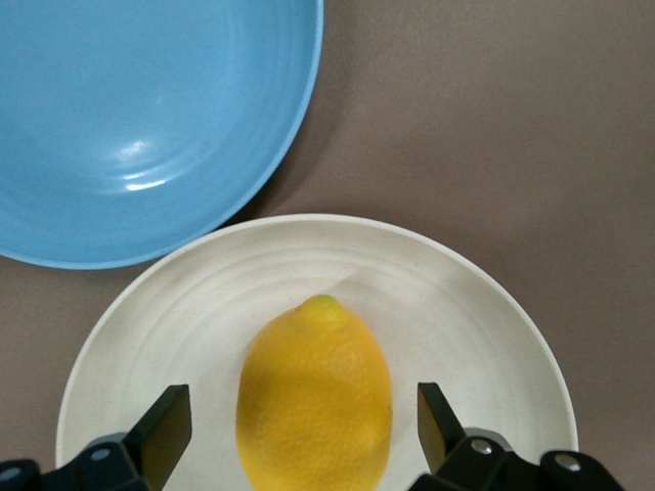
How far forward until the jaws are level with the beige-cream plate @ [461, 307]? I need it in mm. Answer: 8 millimeters
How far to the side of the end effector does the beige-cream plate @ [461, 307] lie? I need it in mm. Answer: right 67 millimeters
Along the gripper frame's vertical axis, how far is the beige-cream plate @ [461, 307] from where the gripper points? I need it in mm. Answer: up 33 millimeters
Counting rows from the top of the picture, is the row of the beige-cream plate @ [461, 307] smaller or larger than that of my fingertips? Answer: smaller
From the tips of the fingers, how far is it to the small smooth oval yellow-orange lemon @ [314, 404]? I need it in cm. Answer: 3.2 centimeters
